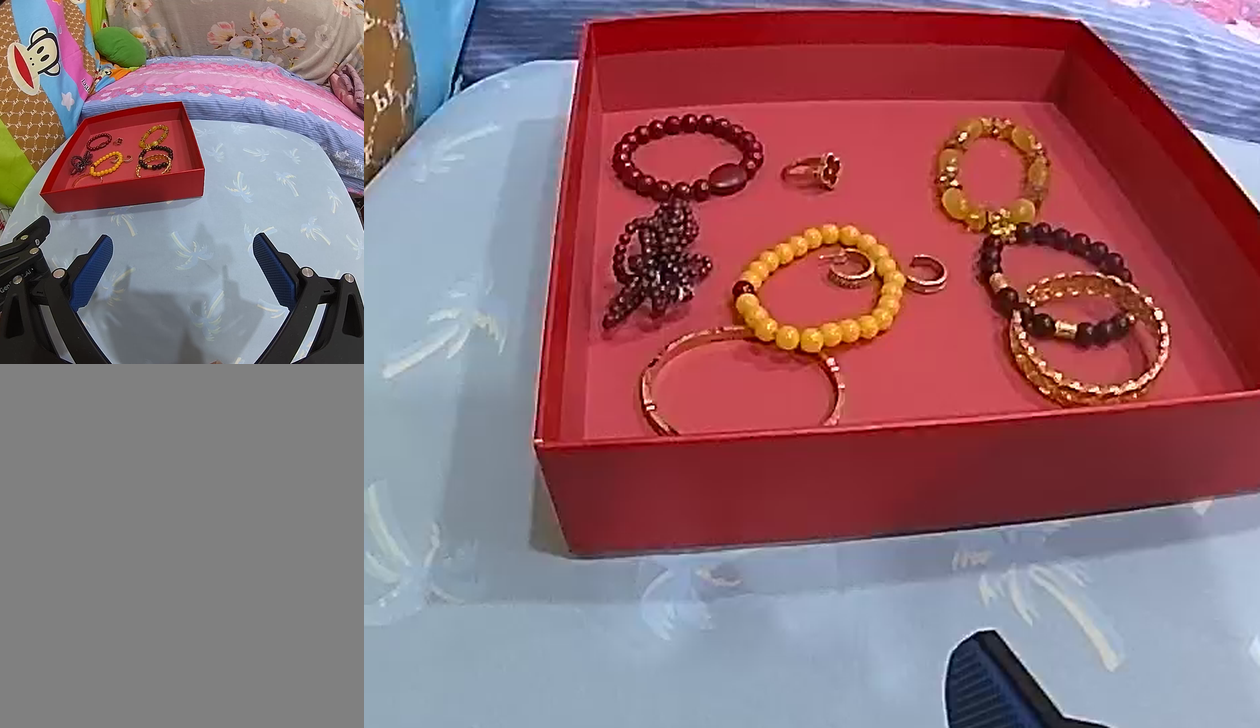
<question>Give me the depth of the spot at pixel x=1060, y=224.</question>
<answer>0.329 metres</answer>
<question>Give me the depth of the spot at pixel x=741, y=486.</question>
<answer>0.193 metres</answer>
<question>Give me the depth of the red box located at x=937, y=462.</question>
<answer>0.197 metres</answer>
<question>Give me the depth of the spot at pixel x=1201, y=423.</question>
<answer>0.204 metres</answer>
